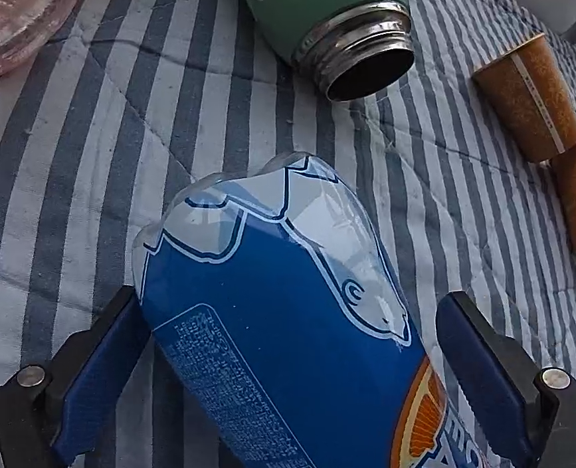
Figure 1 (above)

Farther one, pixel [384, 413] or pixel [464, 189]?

pixel [464, 189]

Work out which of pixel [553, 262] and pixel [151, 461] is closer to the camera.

pixel [151, 461]

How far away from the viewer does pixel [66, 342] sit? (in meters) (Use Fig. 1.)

0.084 m

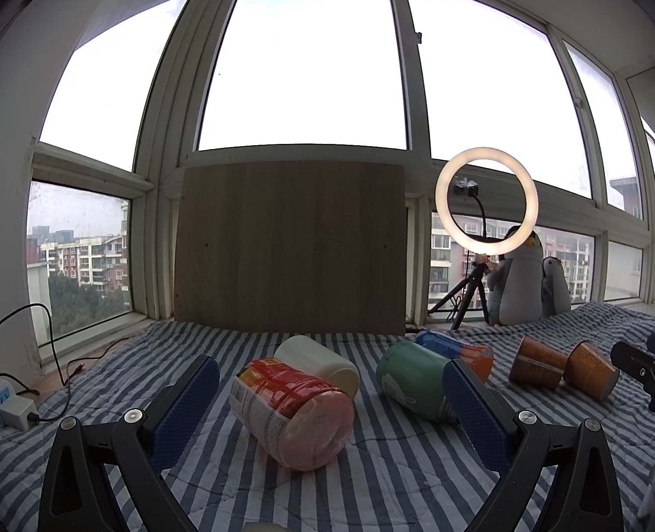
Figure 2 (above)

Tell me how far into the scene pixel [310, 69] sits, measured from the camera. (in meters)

0.635 m

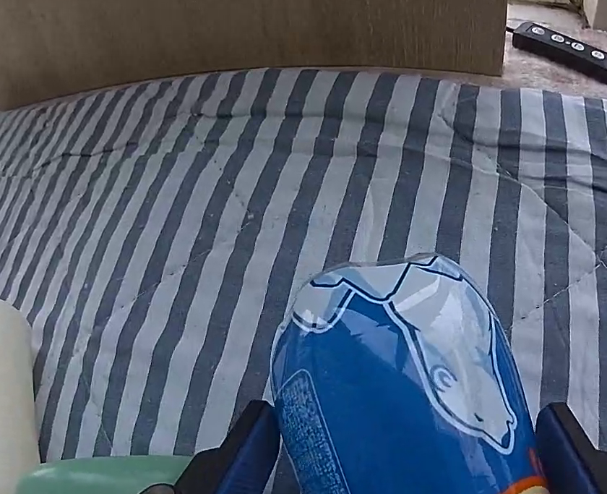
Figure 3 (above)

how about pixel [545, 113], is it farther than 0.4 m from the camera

no

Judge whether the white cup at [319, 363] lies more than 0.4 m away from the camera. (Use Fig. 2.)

no

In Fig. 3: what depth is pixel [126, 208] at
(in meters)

0.228 m

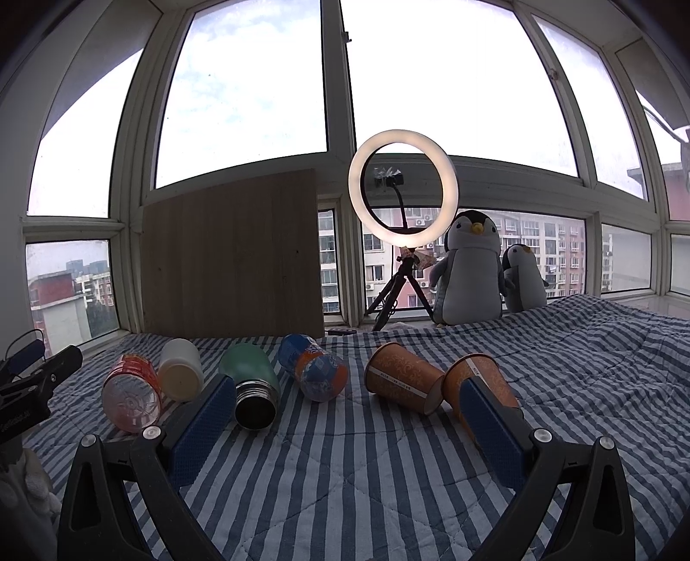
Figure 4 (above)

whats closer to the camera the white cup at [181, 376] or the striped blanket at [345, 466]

the striped blanket

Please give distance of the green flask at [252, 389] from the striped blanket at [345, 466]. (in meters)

0.122 m

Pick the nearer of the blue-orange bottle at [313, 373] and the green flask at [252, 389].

the green flask

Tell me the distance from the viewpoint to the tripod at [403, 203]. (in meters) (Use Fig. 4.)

0.585 m

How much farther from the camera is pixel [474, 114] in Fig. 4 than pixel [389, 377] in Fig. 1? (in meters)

0.520 m

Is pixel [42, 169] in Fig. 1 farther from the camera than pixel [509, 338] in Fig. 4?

no

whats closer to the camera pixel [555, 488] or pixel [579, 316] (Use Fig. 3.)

pixel [555, 488]

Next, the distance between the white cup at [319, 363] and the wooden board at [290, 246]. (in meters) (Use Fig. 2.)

0.350 m

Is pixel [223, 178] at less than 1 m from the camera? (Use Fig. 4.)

yes

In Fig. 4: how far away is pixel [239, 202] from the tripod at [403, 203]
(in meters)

0.399 m

